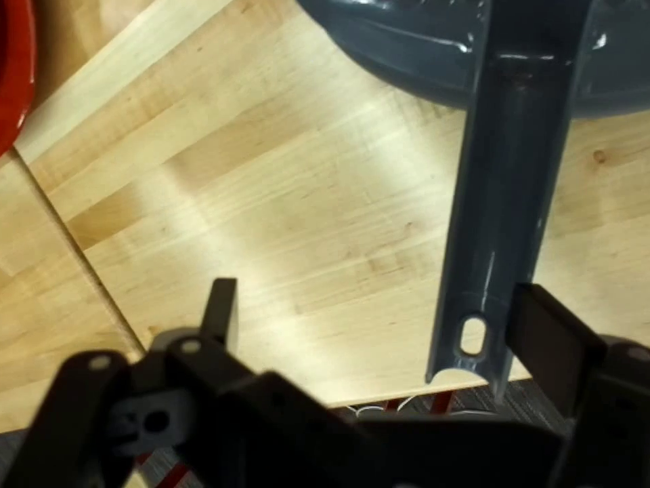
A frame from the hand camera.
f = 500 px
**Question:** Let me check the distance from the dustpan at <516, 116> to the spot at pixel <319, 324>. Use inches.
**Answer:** 8.0

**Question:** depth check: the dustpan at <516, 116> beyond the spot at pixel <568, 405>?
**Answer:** yes

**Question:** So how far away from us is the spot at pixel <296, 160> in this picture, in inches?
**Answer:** 11.2

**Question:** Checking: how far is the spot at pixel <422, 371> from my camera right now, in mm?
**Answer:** 314

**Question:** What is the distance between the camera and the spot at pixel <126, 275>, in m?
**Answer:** 0.379

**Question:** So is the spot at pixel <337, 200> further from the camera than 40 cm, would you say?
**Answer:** no

